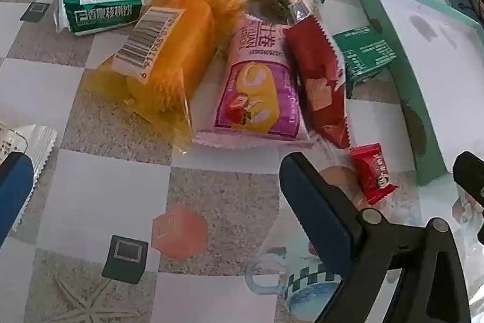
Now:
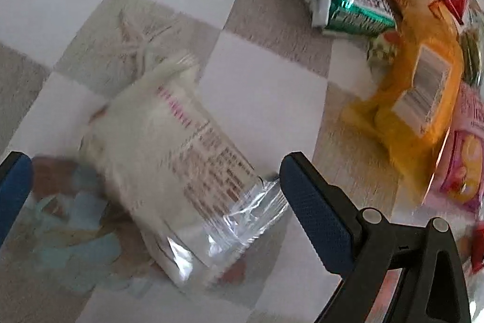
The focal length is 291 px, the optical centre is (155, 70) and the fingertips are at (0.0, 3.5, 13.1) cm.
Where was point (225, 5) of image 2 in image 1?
[9, 41]
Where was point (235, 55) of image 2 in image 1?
[11, 71]
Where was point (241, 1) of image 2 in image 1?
[21, 34]
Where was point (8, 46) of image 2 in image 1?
out of view
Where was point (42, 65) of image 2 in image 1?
out of view
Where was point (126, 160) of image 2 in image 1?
out of view
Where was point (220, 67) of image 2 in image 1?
[1, 82]
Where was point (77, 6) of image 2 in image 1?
out of view
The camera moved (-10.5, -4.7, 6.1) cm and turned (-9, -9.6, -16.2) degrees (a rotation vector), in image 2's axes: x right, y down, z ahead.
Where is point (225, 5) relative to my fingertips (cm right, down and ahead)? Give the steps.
Same point in image 1: (9, 41)
Lens distortion: too large to triangulate
Depth by eye ≈ 15.9 cm
Right of the camera ≈ 4.0 cm
Down from the camera ≈ -3.7 cm
Offset = (right, down, depth) - fingertips = (4.0, -3.7, 15.9) - (0.0, 3.5, 13.1) = (4.0, -7.2, 2.8) cm
If I closed now, would that point be between the fingertips? no
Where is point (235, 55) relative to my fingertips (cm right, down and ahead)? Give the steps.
Same point in image 1: (11, 71)
Lens distortion: too large to triangulate
Depth by eye ≈ 14.4 cm
Right of the camera ≈ 4.1 cm
Down from the camera ≈ -0.8 cm
Offset = (right, down, depth) - fingertips = (4.1, -0.8, 14.4) - (0.0, 3.5, 13.1) = (4.1, -4.3, 1.3) cm
If I closed now, would that point be between the fingertips? no
